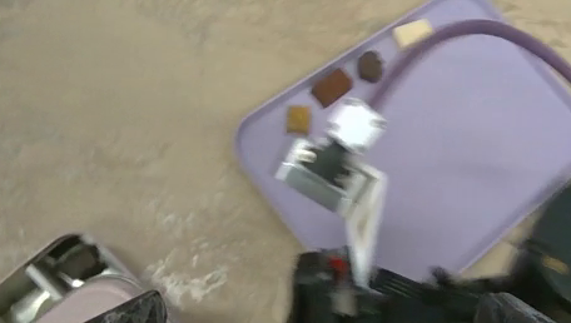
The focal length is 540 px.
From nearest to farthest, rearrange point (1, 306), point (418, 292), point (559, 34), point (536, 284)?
point (536, 284) < point (418, 292) < point (1, 306) < point (559, 34)

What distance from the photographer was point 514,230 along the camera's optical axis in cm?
46.8

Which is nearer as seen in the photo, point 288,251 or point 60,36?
point 288,251

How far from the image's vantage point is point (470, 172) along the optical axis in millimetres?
482

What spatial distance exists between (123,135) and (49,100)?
0.067 meters

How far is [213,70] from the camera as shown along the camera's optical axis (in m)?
0.503

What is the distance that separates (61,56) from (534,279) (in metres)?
0.446

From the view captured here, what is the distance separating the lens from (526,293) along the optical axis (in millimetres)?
174

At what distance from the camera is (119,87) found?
0.491 metres

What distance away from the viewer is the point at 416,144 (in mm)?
488

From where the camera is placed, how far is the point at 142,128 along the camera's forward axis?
0.478 meters

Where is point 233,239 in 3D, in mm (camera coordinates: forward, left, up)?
(449, 41, -65)

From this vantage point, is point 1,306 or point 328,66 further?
point 328,66

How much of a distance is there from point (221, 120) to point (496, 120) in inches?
10.17

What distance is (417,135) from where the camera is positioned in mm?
491

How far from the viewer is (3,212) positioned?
445mm

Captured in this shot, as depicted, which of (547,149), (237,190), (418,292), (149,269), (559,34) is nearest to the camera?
(418,292)

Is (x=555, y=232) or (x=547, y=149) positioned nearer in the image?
(x=555, y=232)

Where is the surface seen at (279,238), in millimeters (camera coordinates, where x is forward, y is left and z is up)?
(451, 4, -65)

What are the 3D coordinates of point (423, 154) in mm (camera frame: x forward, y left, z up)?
(485, -127, 6)

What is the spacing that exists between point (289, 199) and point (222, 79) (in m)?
0.126

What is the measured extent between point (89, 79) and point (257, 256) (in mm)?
209

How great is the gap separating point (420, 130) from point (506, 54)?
0.431 feet
